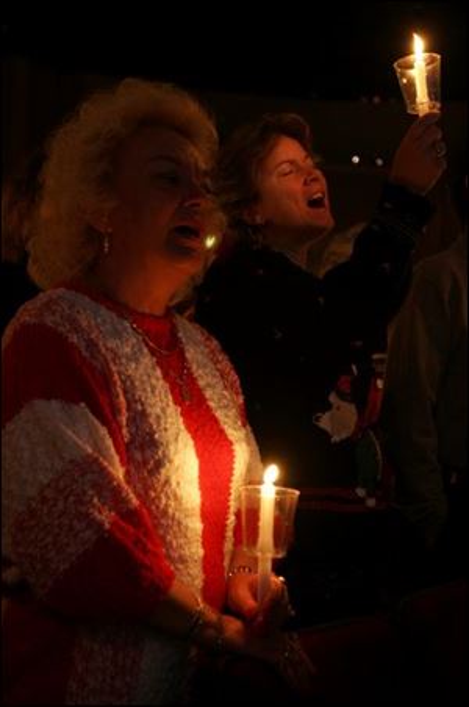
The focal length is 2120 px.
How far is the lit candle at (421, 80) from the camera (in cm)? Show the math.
Edges: (418, 34), (423, 116)
Real size ≈ 11.2 cm
Size in the image = √((423 - 418)² + (116 - 34)²) = 82 px
Depth = focal length × real size / size in the image = 2120 × 11.2 / 82 = 289.6 cm
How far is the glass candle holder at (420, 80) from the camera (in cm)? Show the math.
Edges: (422, 53), (422, 115)
Real size ≈ 8.5 cm
Size in the image = 115 - 53 = 62 px
Depth = focal length × real size / size in the image = 2120 × 8.5 / 62 = 290.6 cm
